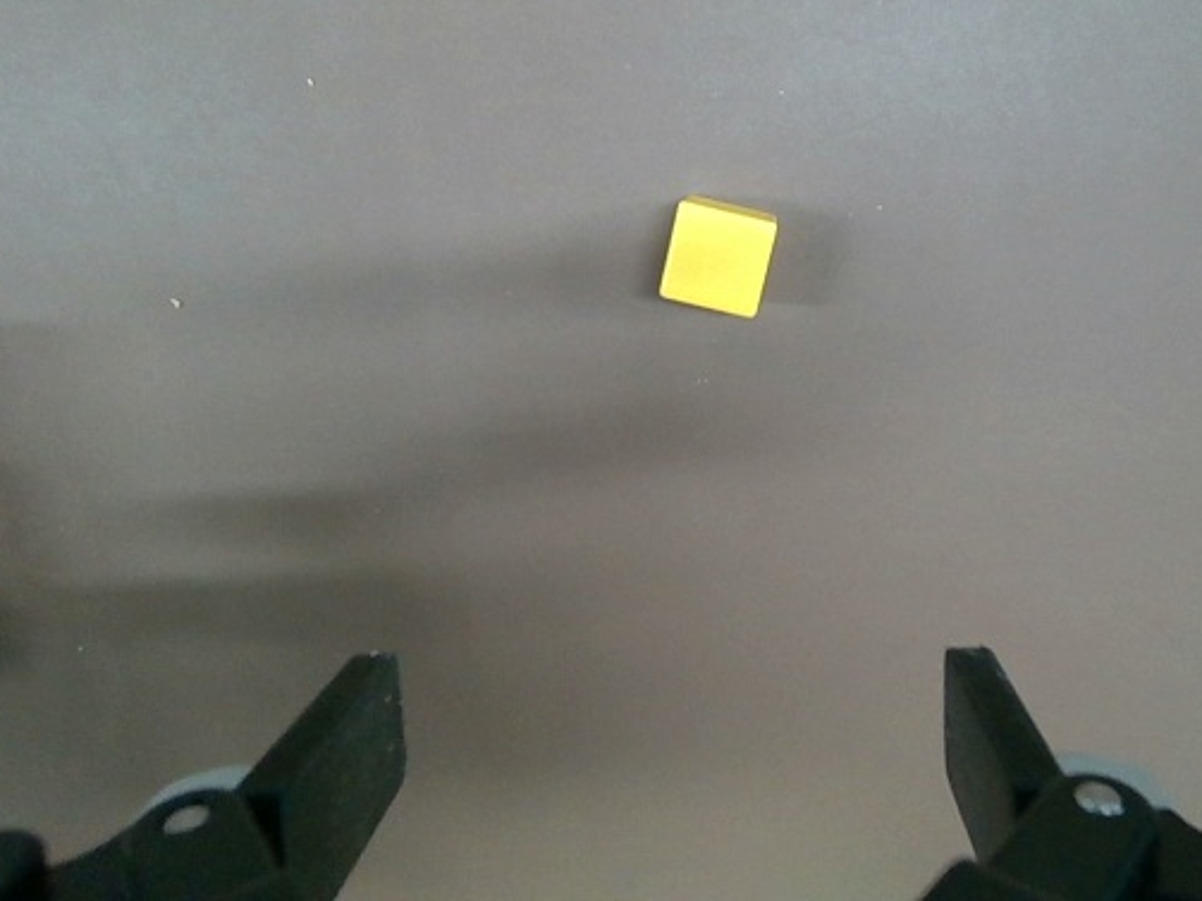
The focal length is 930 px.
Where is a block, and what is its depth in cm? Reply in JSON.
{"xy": [720, 242], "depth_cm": 46.1}
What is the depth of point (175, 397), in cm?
54.1
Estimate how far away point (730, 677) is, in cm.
56.2
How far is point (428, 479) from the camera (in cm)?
54.4
